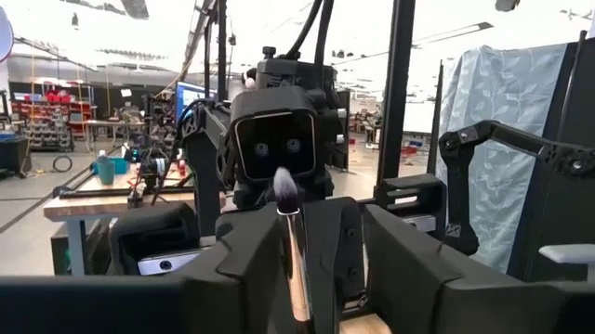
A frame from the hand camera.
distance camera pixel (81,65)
Around 4684 millimeters.
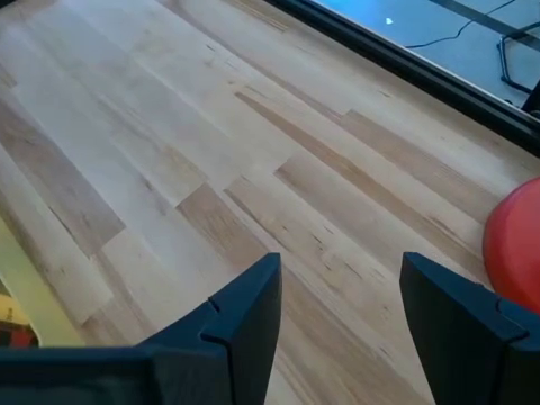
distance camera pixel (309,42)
Around 446 millimeters.
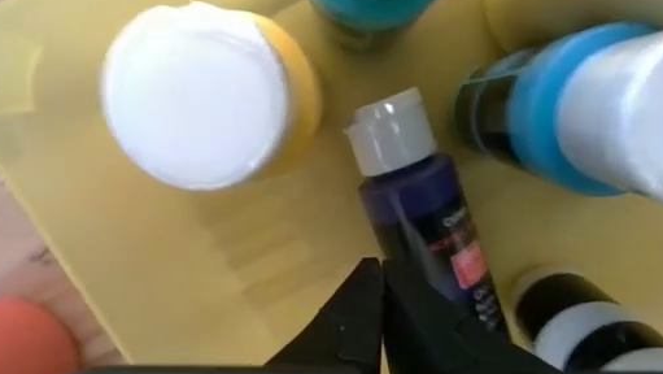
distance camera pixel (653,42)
Around 64 millimeters.
